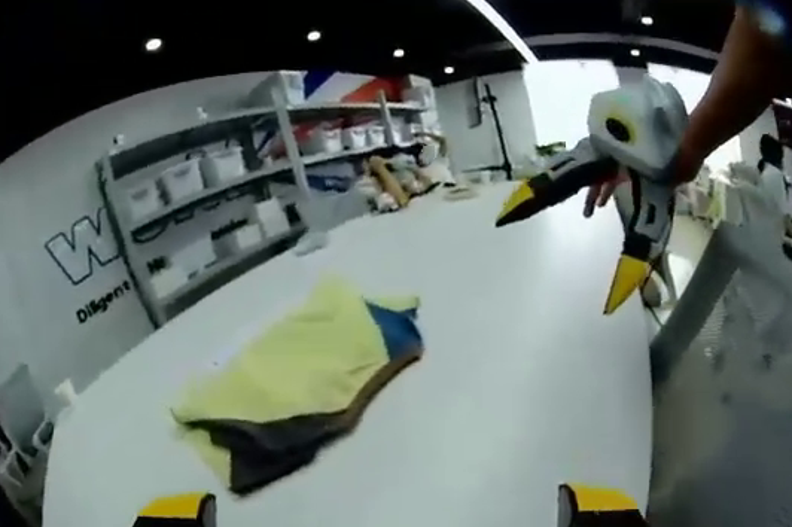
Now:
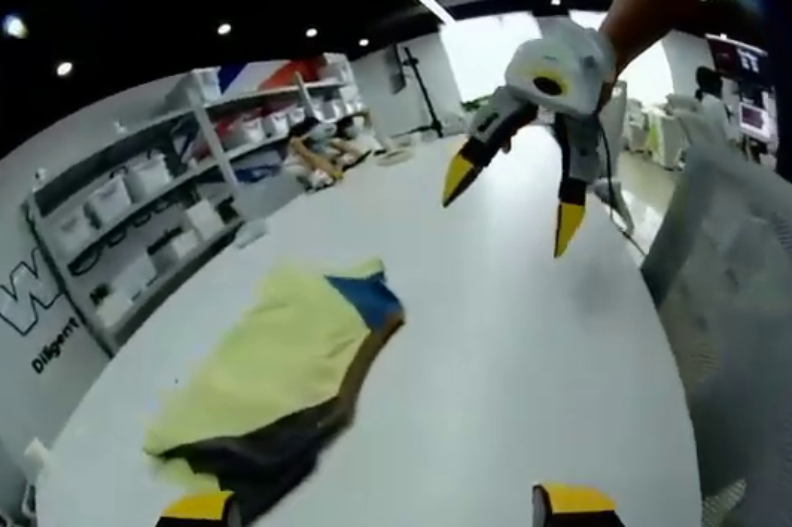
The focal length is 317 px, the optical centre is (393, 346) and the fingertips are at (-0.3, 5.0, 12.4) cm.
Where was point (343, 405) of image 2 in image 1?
[349, 417]
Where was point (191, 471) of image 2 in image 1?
[210, 442]
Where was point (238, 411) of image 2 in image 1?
[261, 402]
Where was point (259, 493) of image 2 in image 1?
[261, 471]
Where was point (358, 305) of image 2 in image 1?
[385, 335]
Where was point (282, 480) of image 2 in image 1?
[281, 465]
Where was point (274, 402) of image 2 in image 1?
[293, 401]
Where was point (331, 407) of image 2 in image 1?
[339, 416]
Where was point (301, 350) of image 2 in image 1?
[328, 361]
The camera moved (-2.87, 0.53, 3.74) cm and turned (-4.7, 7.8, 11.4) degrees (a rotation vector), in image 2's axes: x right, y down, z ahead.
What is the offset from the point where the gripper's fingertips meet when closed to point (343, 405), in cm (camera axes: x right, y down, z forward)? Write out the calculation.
In image 1: (349, 417)
Lens distortion: small
Corrected for the turn = (349, 417) rotated by (4.7, -7.8, -11.4) degrees = (318, 403)
Shift in x = 318 - 343 = -25 px
Pixels from centre = 318 - 393 = -75 px
Depth = (focal length × move right - pixels from centre × move ahead) / shift = (317 × (-2.87) - (-75) × 3.74) / (-25) = (-909.79 - (-280.5)) / (-25) = -629.29 / (-25) = 25.2 cm
Right of the camera ≈ -4.1 cm
Down from the camera ≈ 4.8 cm
Offset = (right, down, depth) - fingertips = (-4.1, 4.8, 25.2) - (-0.3, 5.0, 12.4) = (-3.8, -0.2, 12.8) cm
Between the fingers? no
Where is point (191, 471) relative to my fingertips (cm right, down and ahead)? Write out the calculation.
In image 1: (210, 442)
Lens distortion: too large to triangulate
Depth ≈ 24.1 cm
Right of the camera ≈ -19.3 cm
Down from the camera ≈ 11.9 cm
Offset = (right, down, depth) - fingertips = (-19.3, 11.9, 24.1) - (-0.3, 5.0, 12.4) = (-19.0, 6.9, 11.7) cm
Between the fingers? no
